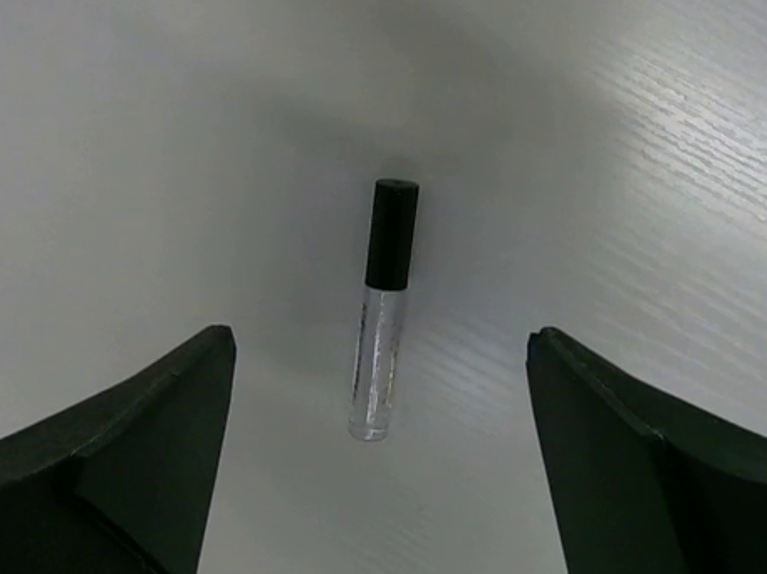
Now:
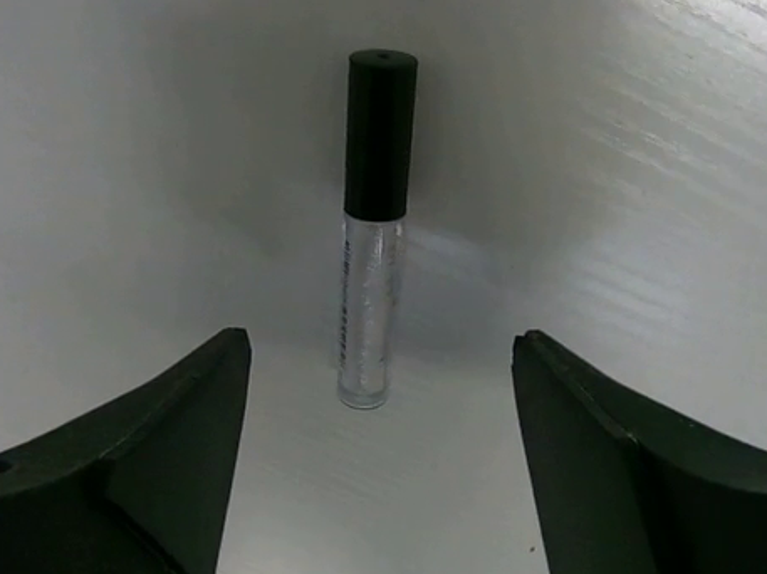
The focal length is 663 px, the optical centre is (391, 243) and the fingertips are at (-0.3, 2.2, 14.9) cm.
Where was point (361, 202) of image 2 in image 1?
[376, 275]
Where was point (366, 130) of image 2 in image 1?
[383, 226]
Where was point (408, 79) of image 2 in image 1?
[412, 195]
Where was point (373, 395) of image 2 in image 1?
[377, 428]
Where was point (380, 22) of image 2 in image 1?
[399, 163]
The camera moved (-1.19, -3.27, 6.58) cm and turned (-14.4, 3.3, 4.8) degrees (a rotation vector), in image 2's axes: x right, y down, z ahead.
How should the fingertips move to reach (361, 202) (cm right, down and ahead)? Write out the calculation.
Same point in image 1: (376, 275)
Lens distortion: small
Corrected for the turn = (376, 275) rotated by (14.4, -3.3, -4.8) degrees = (333, 109)
Shift in y = 109 − 202 = -93 px
Pixels from centre = 109 − 243 = -134 px
Depth = (focal length × move down − pixels from centre × move ahead) ÷ shift = (663 × (-3.27) − (-134) × 6.58) ÷ (-93) = (-2168.01 − (-881.72)) ÷ (-93) = -1286.29 ÷ (-93) = 13.8 cm
Right of the camera = (x − centre x) × depth ÷ focal length = (361 − 391) × 13.8 ÷ 663 = -0.6 cm
Down from the camera = (y − centre y) × depth ÷ focal length = (202 − 243) × 13.8 ÷ 663 = -0.9 cm
From the fingertips = (right, down, depth) − fingertips = (-0.6, -0.9, 13.8) − (-0.3, 2.2, 14.9) = (-0.3, -3.1, -1.1) cm
Between the fingers? no
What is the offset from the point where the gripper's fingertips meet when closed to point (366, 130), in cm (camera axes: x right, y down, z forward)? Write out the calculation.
Same point in image 1: (383, 226)
Lens distortion: small
Corrected for the turn = (383, 226) rotated by (14.4, -3.3, -4.8) degrees = (335, 57)
Shift in y = 57 − 130 = -73 px
Pixels from centre = 57 − 243 = -186 px
Depth = (focal length × move down − pixels from centre × move ahead) ÷ shift = (663 × (-3.27) − (-186) × 6.58) ÷ (-73) = (-2168.01 − (-1223.88)) ÷ (-73) = -944.13 ÷ (-73) = 12.9 cm
Right of the camera = (x − centre x) × depth ÷ focal length = (366 − 391) × 12.9 ÷ 663 = -0.5 cm
Down from the camera = (y − centre y) × depth ÷ focal length = (130 − 243) × 12.9 ÷ 663 = -2.2 cm
From the fingertips = (right, down, depth) − fingertips = (-0.5, -2.2, 12.9) − (-0.3, 2.2, 14.9) = (-0.2, -4.4, -2.0) cm
Between the fingers? no
